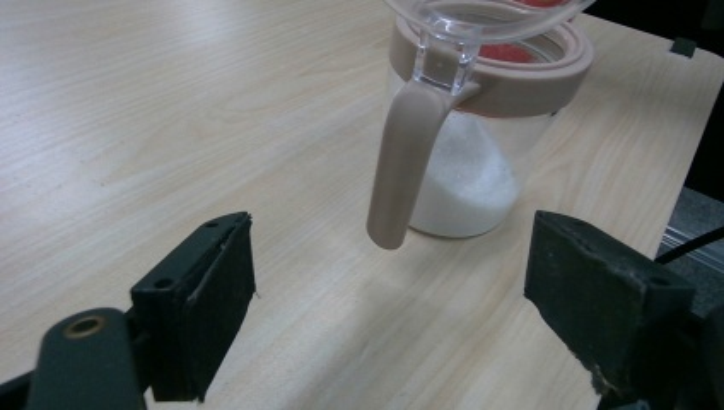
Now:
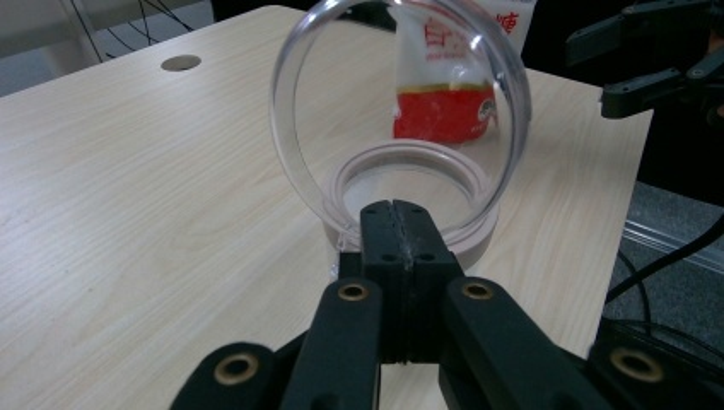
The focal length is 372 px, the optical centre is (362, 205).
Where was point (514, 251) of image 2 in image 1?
[571, 167]
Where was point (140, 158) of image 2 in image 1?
[181, 40]
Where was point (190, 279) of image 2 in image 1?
[225, 145]
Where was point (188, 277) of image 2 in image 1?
[223, 144]
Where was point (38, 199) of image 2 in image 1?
[75, 61]
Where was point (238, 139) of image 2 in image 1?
[282, 37]
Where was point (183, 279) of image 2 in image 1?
[218, 144]
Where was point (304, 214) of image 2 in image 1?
[348, 107]
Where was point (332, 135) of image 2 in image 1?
[380, 46]
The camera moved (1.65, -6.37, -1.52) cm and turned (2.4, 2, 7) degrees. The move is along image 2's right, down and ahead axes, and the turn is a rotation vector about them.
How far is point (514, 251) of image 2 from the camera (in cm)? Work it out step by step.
Same point in image 1: (571, 167)
Lens distortion: small
Without the rotation = (571, 167) rotated by (-2.4, -2, -7) degrees = (548, 159)
Shift in y = 159 − 251 = -92 px
Pixels from centre = 159 − 205 = -46 px
Depth = (focal length × move down − pixels from centre × move ahead) / shift = (372 × (-6.37) − (-46) × (-1.52)) / (-92) = (-2369.64 − 69.92) / (-92) = -2439.56 / (-92) = 26.5 cm
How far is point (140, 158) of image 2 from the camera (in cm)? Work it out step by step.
Same point in image 1: (181, 40)
Lens distortion: small
Without the rotation = (181, 40) rotated by (-2.4, -2, -7) degrees = (150, 79)
Shift in y = 79 − 158 = -79 px
Pixels from centre = 79 − 205 = -126 px
Depth = (focal length × move down − pixels from centre × move ahead) / shift = (372 × (-6.37) − (-126) × (-1.52)) / (-79) = (-2369.64 − 191.52) / (-79) = -2561.16 / (-79) = 32.4 cm
